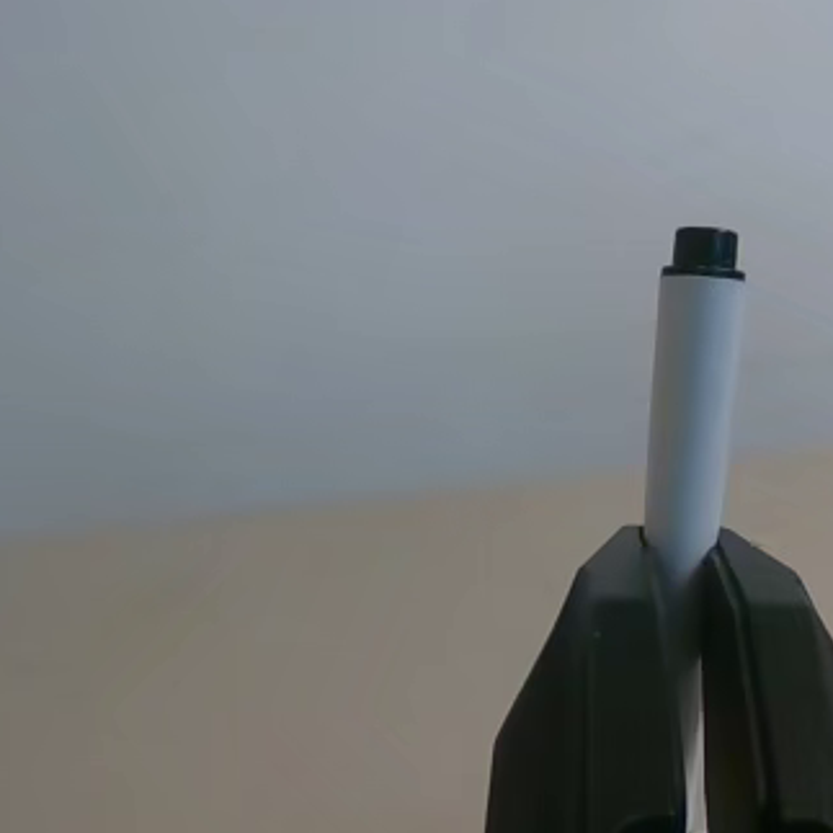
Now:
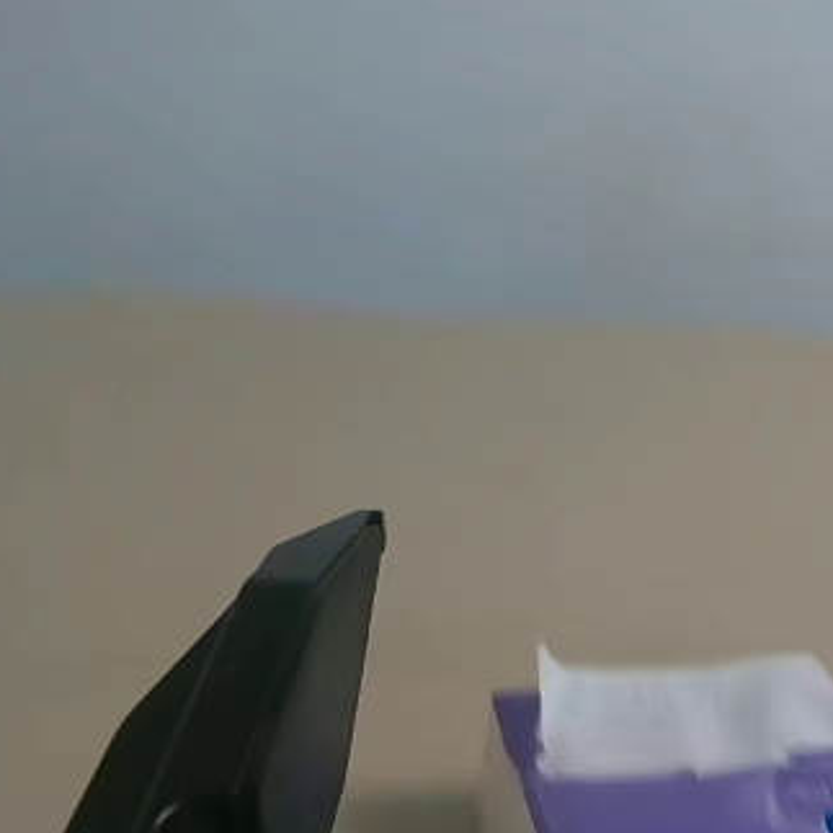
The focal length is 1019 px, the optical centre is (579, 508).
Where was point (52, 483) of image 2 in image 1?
[84, 712]
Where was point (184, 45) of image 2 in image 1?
[174, 268]
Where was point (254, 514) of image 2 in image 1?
[277, 713]
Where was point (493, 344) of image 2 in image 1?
[501, 496]
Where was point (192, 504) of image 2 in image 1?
[217, 712]
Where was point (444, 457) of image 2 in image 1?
[459, 623]
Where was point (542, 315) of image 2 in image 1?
[547, 458]
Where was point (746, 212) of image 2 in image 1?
[728, 327]
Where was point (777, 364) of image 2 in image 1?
[781, 470]
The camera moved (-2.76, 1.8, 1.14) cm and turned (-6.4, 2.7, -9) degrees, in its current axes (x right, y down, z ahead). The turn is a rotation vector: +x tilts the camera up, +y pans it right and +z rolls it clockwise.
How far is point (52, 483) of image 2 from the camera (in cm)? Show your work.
In image 1: (84, 712)
Lens distortion: small
Corrected for the turn = (84, 712) rotated by (6.4, -2.7, 9) degrees = (12, 516)
Disparity in x = 12 - 52 = -40 px
Pixels from centre = 12 - 579 = -567 px
Depth = (focal length · move right - pixels from centre · move ahead) / disparity = (1019 · (-2.76) - (-567) · 1.14) / (-40) = (-2812.44 - (-646.38)) / (-40) = -2166.06 / (-40) = 54.2 cm
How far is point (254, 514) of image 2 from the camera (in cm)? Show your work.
In image 1: (277, 713)
Lens distortion: small
Corrected for the turn = (277, 713) rotated by (6.4, -2.7, 9) degrees = (209, 546)
Disparity in x = 209 - 254 = -45 px
Pixels from centre = 209 - 579 = -370 px
Depth = (focal length · move right - pixels from centre · move ahead) / disparity = (1019 · (-2.76) - (-370) · 1.14) / (-45) = (-2812.44 - (-421.8)) / (-45) = -2390.64 / (-45) = 53.1 cm
